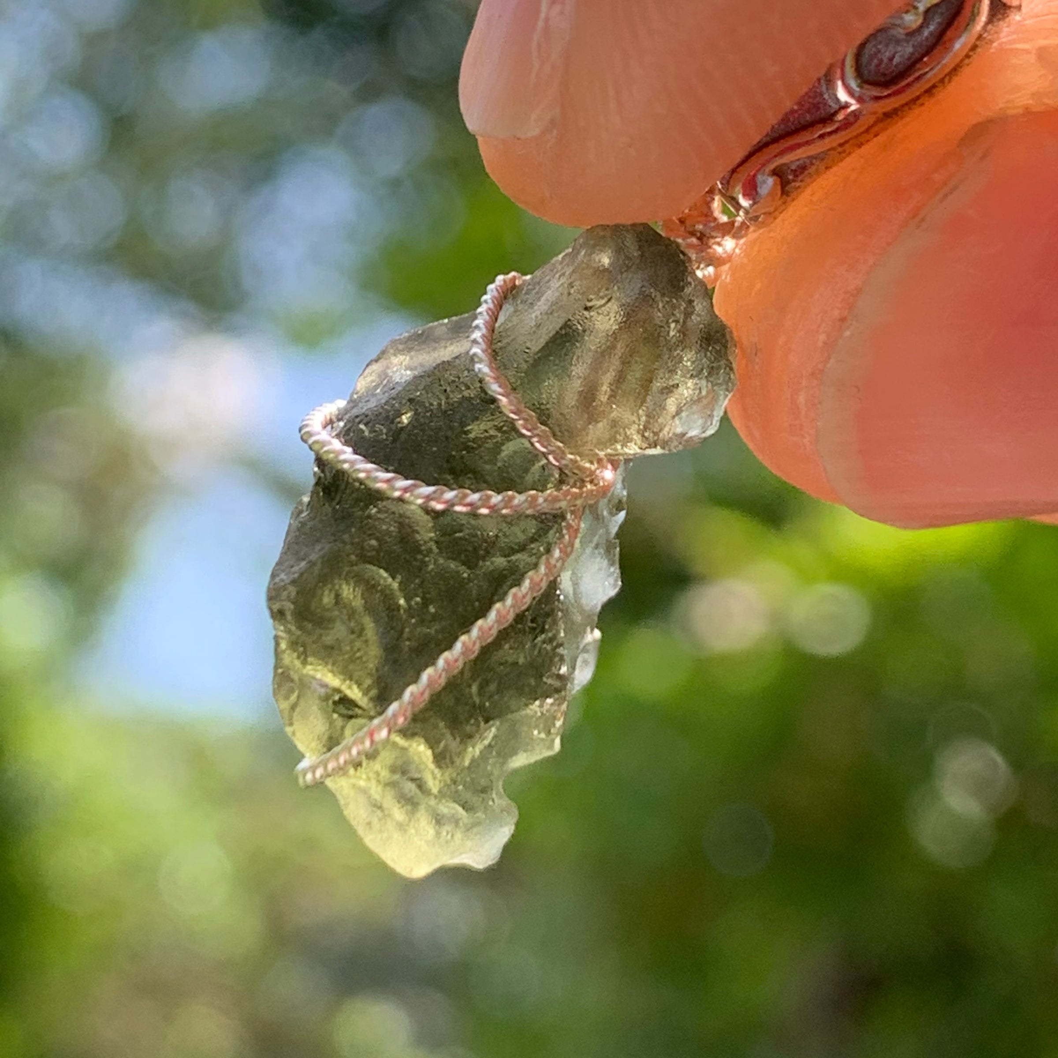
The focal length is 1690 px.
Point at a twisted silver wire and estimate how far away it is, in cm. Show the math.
Position in the image: (461, 505)
Edges: (334, 776), (521, 276)
Size in pixels = sqrt((521 - 334)**2 + (776 - 276)**2) = 534 px
Actual size ~ 1.8 cm
Distance from the camera = focal length * actual size / size in pixels = 1690 * 1.8 / 534 = 5.7 cm
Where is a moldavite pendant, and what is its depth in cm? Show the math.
Position in the image: (480, 538)
Edges: (348, 818), (634, 225)
Size in pixels = sqrt((634 - 348)**2 + (818 - 225)**2) = 658 px
Actual size ~ 2.2 cm
Distance from the camera = focal length * actual size / size in pixels = 1690 * 2.2 / 658 = 5.7 cm
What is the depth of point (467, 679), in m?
0.058
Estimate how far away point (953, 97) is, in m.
0.056
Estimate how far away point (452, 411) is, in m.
0.057
